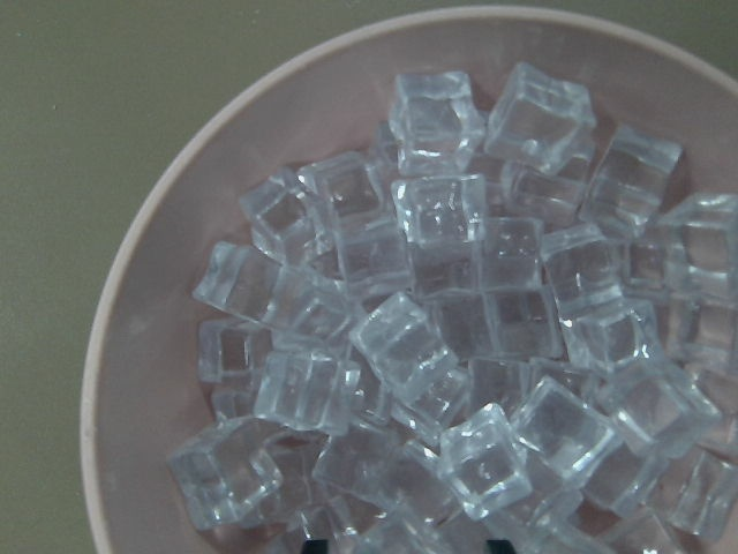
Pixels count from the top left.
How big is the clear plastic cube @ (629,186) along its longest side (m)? Around 0.032 m long.
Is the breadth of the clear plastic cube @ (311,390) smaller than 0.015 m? Nope
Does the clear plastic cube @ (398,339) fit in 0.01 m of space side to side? Nope
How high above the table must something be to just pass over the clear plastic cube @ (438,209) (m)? It reaches 0.067 m.
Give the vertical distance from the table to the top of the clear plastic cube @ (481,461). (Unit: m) Its top is 0.058 m up.
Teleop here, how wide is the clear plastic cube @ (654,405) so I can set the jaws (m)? About 0.027 m across.
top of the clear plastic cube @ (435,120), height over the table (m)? It reaches 0.081 m.
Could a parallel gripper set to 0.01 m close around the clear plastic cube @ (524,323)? Nope
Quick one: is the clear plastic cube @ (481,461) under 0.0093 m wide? Nope
